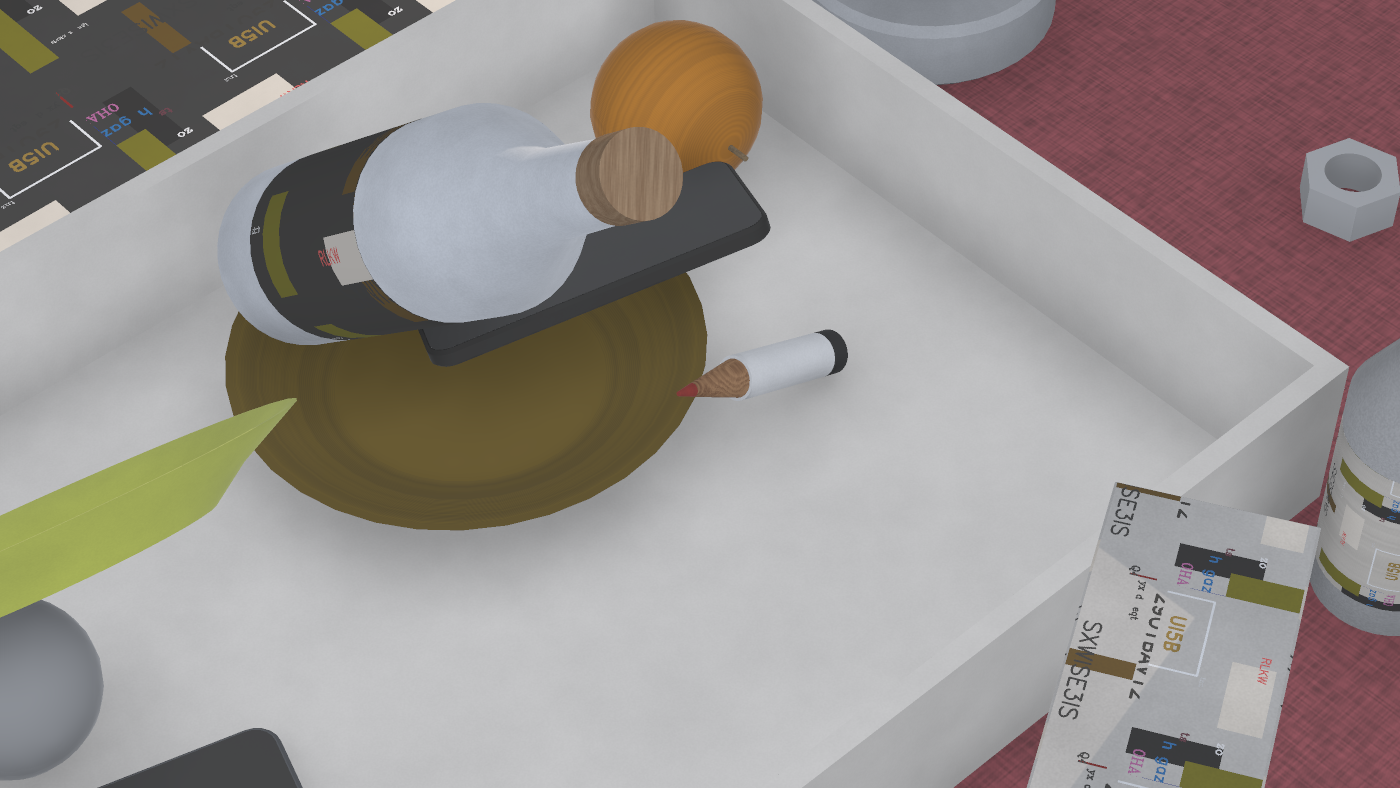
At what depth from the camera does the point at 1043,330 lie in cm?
112.9

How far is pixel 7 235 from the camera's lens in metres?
2.073

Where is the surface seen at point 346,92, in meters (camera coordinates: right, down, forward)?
(-0.150, -0.128, 1.142)

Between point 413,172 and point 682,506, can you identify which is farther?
point 682,506

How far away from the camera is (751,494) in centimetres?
107.1

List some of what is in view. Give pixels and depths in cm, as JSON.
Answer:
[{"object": "bottle", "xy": [432, 223], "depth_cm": 92.7}, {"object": "marker", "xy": [772, 367], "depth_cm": 107.2}]

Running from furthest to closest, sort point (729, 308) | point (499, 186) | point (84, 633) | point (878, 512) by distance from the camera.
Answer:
point (729, 308) > point (878, 512) > point (84, 633) > point (499, 186)

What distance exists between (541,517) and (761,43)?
25.9cm

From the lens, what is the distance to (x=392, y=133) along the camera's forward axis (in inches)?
38.44

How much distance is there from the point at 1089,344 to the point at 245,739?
38.4 centimetres

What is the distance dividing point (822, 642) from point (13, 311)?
0.350m

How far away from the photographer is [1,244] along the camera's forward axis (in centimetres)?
206.6

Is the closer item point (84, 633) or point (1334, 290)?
point (84, 633)

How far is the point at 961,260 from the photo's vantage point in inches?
45.58

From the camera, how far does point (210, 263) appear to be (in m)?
1.143

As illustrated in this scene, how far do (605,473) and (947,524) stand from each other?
0.136m

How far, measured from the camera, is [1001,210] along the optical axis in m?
1.120

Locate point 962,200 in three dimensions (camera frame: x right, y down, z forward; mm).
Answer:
(111, -82, 1138)
